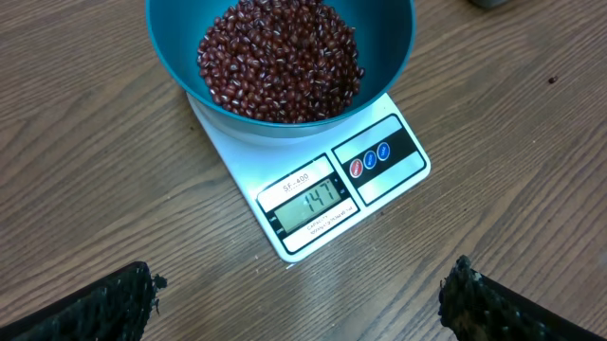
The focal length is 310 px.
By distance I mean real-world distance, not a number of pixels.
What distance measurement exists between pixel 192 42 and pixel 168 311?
204 millimetres

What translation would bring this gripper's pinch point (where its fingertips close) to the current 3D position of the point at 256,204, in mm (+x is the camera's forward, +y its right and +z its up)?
(145, -37, 8)

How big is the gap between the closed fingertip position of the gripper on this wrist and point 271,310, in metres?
0.164

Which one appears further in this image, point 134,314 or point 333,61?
point 333,61

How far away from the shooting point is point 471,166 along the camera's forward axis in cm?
28.7

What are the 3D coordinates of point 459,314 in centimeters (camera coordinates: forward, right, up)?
(9.3, 4.7, -4.4)

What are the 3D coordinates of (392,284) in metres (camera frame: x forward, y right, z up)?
(0.253, 0.072, -0.093)

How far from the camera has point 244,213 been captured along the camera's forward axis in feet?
0.839

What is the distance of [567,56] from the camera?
0.331 m

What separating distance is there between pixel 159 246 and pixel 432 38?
327 mm

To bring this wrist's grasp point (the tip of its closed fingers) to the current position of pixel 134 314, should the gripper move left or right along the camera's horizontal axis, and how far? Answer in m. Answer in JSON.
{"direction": "left", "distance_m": 0.047}

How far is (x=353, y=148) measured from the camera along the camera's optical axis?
0.258 metres

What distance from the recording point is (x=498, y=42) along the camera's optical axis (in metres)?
0.327

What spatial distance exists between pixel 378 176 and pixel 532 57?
9.14 inches

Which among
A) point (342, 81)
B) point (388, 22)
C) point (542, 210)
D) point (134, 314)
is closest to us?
point (134, 314)

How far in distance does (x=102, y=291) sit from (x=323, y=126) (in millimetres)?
135

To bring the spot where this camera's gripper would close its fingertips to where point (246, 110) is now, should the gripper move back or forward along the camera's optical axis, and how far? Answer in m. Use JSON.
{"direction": "forward", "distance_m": 0.127}

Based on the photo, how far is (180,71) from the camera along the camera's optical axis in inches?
7.72

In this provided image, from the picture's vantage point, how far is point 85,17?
28.8 centimetres

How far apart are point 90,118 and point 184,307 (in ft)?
0.586

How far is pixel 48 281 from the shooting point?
0.229 metres

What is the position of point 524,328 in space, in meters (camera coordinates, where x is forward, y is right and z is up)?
(0.066, 0.047, -0.034)

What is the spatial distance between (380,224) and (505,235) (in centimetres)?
11.6

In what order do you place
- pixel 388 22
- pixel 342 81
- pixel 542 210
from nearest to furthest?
pixel 388 22 → pixel 342 81 → pixel 542 210

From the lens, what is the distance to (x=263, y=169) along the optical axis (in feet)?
0.806

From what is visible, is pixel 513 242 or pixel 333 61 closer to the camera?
pixel 333 61

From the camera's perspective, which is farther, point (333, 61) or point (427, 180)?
point (427, 180)
